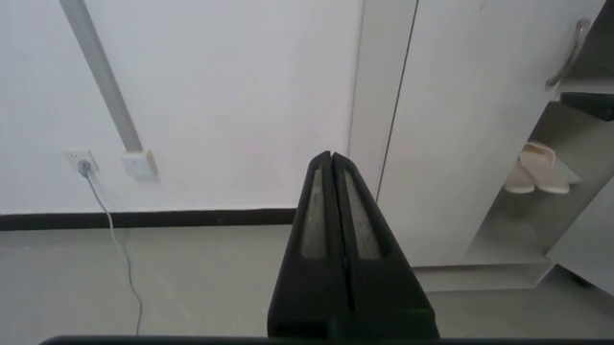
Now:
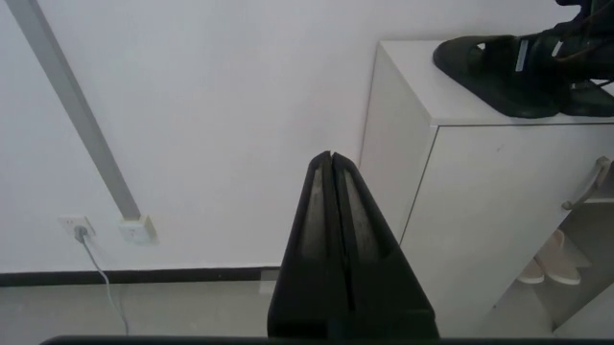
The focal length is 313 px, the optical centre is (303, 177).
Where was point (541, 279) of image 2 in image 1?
[531, 188]
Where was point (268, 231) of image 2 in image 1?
[267, 167]
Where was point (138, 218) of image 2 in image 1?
[140, 150]
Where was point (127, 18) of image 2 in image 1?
out of view
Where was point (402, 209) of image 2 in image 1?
[392, 83]
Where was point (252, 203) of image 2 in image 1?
[252, 134]
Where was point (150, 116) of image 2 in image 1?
[152, 35]
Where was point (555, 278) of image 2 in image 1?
[545, 188]
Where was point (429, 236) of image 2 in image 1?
[419, 115]
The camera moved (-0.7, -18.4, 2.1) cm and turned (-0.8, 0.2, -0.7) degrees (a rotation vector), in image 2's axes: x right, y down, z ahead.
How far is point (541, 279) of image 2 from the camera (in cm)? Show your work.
Same point in image 1: (531, 188)
Lens distortion: small
Corrected for the turn = (531, 188) rotated by (0.8, -0.2, 0.7) degrees = (529, 186)
Disparity in y = 186 − 279 = -93 px
Pixels from centre = 186 − 177 = 9 px
Depth = (focal length × move down − pixels from centre × move ahead) ÷ disparity = (313 × (-18.4) − 9 × 2.1) ÷ (-93) = (-5759.2 − 18.9) ÷ (-93) = -5778.1 ÷ (-93) = 62.1 cm
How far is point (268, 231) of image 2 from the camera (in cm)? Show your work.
Same point in image 1: (267, 167)
Lens distortion: small
Corrected for the turn = (267, 167) rotated by (0.8, -0.2, 0.7) degrees = (266, 162)
Disparity in y = 162 − 231 = -69 px
Pixels from centre = 162 − 177 = -15 px
Depth = (focal length × move down − pixels from centre × move ahead) ÷ disparity = (313 × (-18.4) − (-15) × 2.1) ÷ (-69) = (-5759.2 − (-31.5)) ÷ (-69) = -5727.7 ÷ (-69) = 83.0 cm
